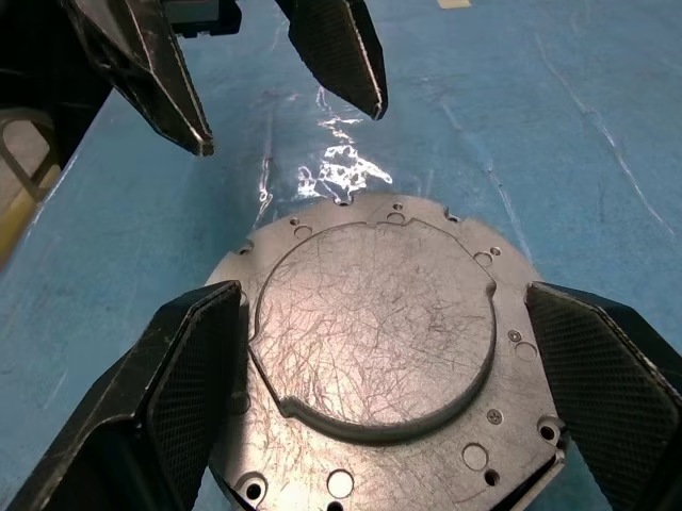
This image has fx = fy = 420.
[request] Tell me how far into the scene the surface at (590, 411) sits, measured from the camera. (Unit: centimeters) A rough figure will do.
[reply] roughly 7 cm
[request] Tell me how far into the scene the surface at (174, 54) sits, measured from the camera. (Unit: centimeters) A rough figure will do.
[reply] roughly 9 cm
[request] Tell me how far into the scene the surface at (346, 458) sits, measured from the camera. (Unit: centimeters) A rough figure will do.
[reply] roughly 8 cm
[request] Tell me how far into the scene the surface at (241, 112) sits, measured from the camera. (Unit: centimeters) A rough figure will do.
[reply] roughly 26 cm
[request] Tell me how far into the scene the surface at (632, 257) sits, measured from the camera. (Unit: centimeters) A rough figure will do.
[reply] roughly 16 cm
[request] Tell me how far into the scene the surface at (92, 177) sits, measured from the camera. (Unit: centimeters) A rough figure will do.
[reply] roughly 24 cm
